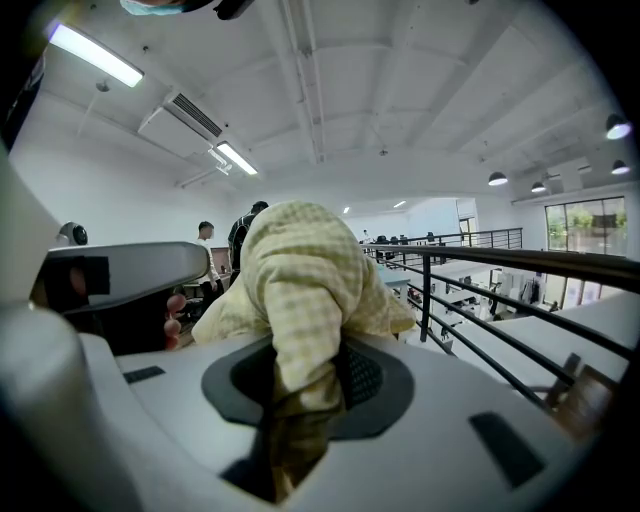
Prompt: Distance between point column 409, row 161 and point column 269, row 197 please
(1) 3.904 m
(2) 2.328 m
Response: 1

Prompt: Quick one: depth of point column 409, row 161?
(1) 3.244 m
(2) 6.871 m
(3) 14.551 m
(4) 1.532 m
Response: 1

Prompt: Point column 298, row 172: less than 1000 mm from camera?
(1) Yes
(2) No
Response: 2

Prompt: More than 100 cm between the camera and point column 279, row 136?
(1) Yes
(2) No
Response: 1

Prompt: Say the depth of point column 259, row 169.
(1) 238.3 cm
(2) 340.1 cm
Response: 2

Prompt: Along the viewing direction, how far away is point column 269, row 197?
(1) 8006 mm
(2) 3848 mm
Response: 2

